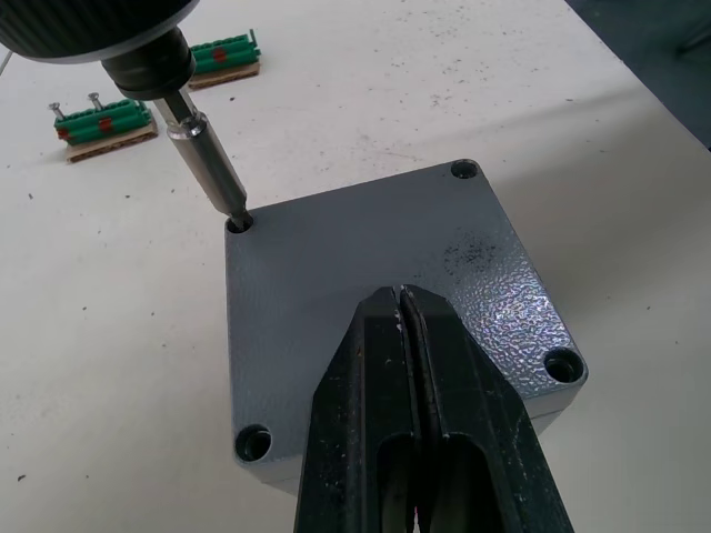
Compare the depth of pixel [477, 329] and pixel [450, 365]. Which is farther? I think pixel [477, 329].
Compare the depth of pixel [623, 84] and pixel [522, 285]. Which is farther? I think pixel [623, 84].
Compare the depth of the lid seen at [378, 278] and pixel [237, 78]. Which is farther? I think pixel [237, 78].
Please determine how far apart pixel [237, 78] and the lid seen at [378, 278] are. It's about 8.8 inches.
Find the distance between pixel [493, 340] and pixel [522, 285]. Estimated: 0.7 inches.
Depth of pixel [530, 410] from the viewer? Maybe 3.6 inches.
